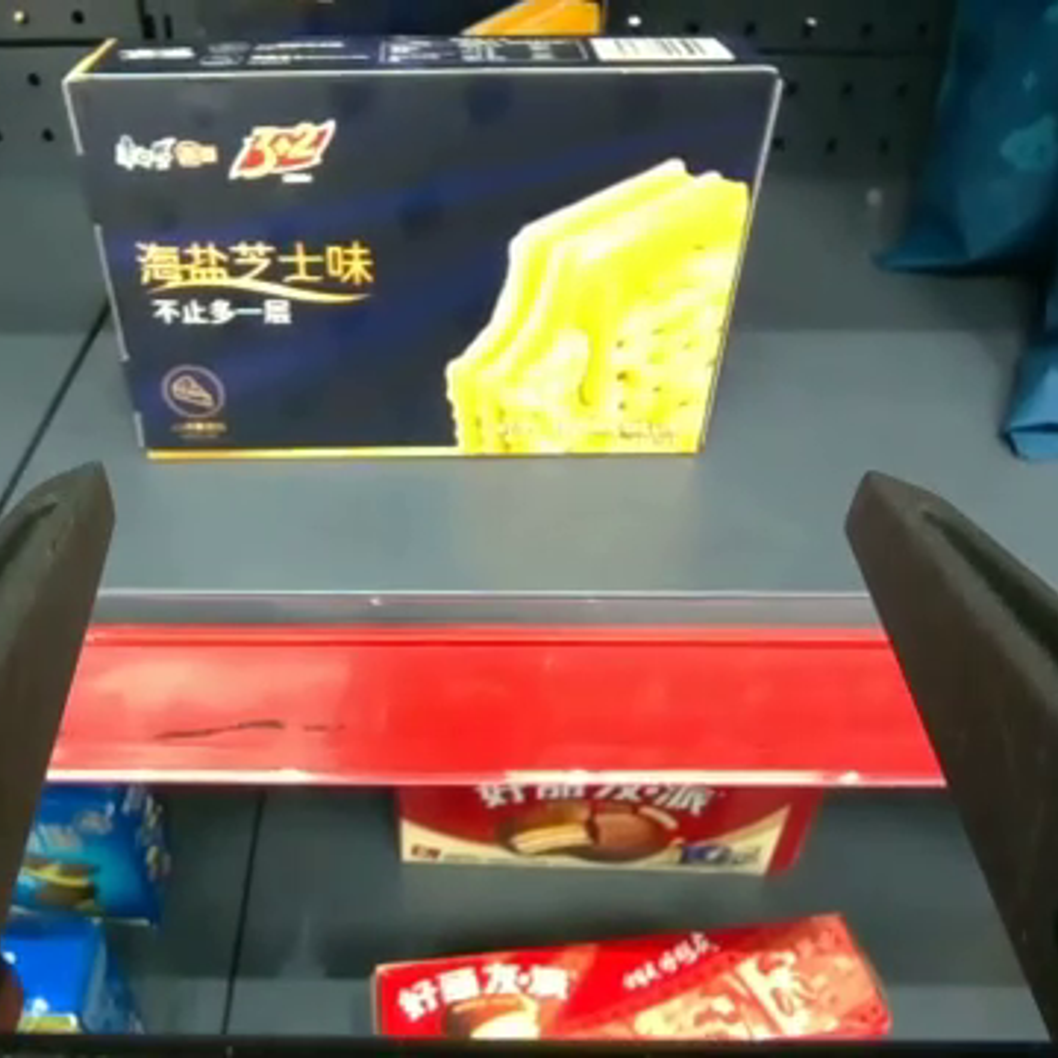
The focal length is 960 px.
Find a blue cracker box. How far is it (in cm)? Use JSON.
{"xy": [424, 251], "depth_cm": 30.7}
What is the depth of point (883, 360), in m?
0.386
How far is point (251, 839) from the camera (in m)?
0.764
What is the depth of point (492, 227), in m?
0.302
